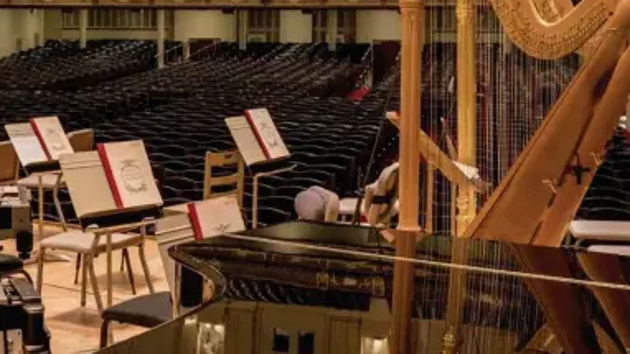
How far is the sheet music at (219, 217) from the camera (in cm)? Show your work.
Edges: (190, 222), (241, 211)
True span ≈ 20.2 cm
Span in pixels = sqrt((241 - 190)^2 + (222 - 211)^2) = 52 px
Focal length ≈ 960 px
Depth = focal length * true span / span in pixels = 960 * 20.2 / 52 = 372.9 cm
